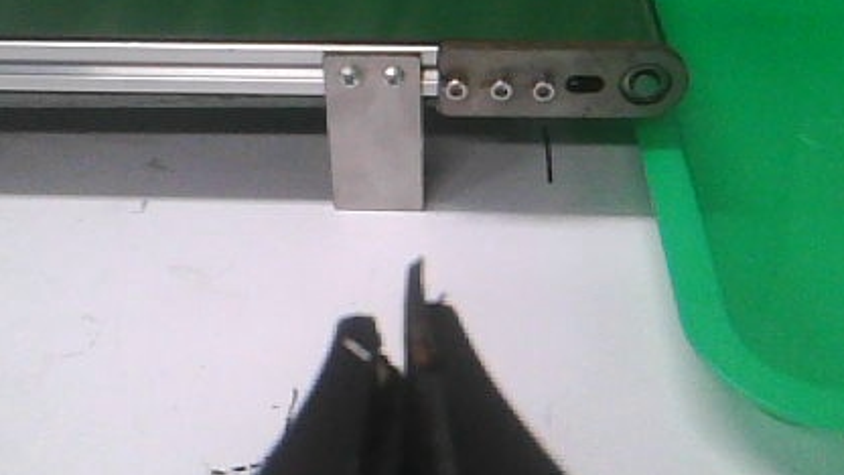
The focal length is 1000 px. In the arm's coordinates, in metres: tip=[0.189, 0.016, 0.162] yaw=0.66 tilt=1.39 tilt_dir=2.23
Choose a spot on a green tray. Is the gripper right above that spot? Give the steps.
Green tray: at (834, 179)
Spot straight below the gripper: below the image
Error right in the image ≈ 0.159 m
Error up in the image ≈ 0.225 m
Image right, in the arm's axes = (cos(yaw), sin(yaw)) = (cos(0.66), sin(0.66)) = (0.790, 0.613)
Image up, in the arm's axes = (-sin(yaw), cos(yaw)) = (-0.613, 0.790)
Move = error right * image right + error up * image up = 0.159 * (0.790, 0.613) + 0.225 * (-0.613, 0.790) = (-0.012, 0.275) m
Target = tip + move = (0.189, 0.016) + (-0.012, 0.275) = (0.177, 0.291) m
Distance to move = sqrt((-0.012)^2 + 0.275^2) = 0.275 m
Lined up (within 0.02 m)? 0.275 >= 0.02, so no
